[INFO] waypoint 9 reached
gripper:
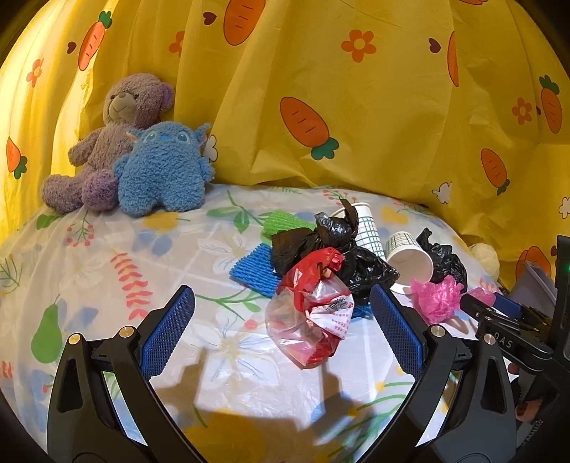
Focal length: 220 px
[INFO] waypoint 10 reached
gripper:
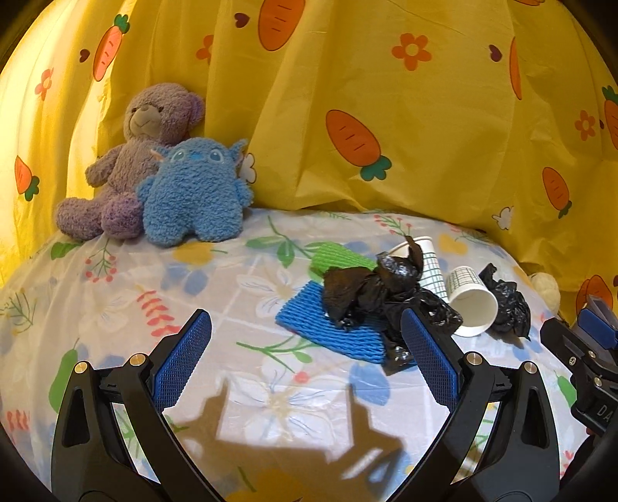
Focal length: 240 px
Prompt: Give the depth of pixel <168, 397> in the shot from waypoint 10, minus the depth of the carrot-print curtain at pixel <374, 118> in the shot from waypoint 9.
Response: -308 mm

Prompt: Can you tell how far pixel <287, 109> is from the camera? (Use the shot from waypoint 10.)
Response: 306 mm

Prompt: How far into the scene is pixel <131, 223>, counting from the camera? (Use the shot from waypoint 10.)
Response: 286 mm

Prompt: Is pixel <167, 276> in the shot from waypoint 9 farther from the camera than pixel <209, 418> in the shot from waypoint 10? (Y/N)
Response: Y

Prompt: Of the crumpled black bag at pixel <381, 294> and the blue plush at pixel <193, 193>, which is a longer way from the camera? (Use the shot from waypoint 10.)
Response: The blue plush

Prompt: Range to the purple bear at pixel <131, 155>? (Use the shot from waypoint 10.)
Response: 356 mm

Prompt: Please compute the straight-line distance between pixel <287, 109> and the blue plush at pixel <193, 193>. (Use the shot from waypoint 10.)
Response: 187 mm

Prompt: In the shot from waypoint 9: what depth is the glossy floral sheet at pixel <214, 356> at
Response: 157 mm

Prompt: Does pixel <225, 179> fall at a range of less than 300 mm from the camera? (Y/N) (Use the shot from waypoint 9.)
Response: N

